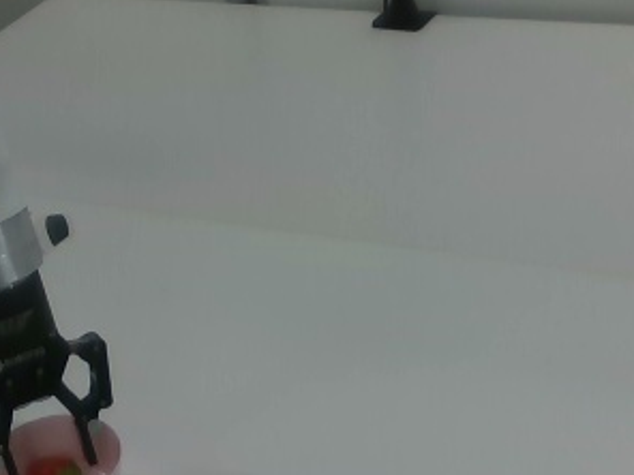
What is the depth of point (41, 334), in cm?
100.9
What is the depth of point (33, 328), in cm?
100.3
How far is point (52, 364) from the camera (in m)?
1.037
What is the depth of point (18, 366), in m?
1.029
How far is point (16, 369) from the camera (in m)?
1.028
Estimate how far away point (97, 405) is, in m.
1.056
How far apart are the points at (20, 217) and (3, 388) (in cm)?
13.8
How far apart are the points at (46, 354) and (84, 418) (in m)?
0.064
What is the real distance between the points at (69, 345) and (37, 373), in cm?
3.7
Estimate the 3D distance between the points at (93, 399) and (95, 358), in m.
0.037
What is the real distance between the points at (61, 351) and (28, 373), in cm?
3.0
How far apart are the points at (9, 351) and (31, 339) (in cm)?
1.9
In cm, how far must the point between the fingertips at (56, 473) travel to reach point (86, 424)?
5.0
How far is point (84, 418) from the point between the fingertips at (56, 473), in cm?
5.6
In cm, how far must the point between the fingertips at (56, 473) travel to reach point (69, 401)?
7.0
